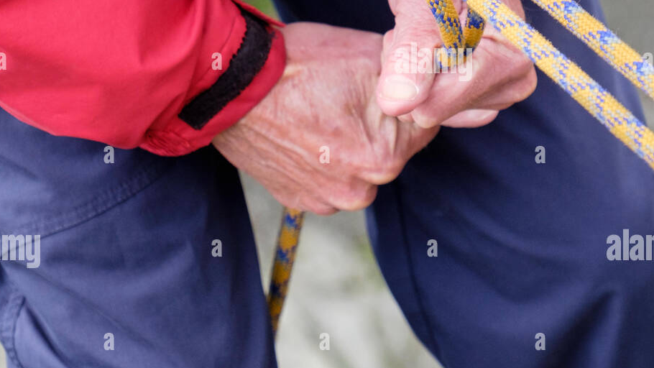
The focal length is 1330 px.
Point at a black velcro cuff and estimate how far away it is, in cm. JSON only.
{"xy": [233, 74], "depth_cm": 65.7}
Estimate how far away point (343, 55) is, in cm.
70.1
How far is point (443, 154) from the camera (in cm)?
76.4
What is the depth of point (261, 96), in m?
0.677
